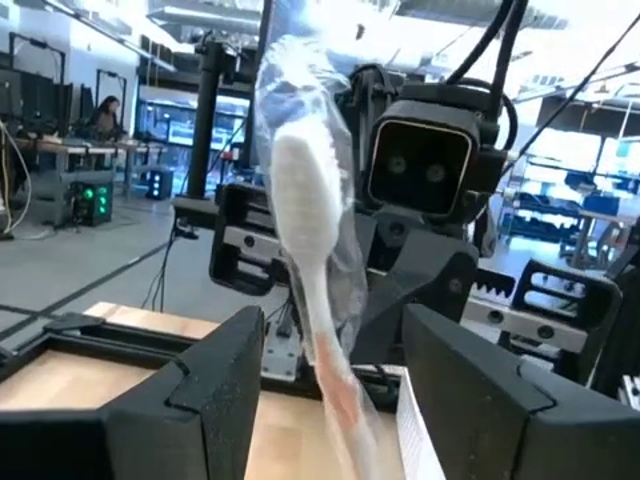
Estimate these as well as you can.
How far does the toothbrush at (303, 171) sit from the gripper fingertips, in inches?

I'd put it at 1.5 in.

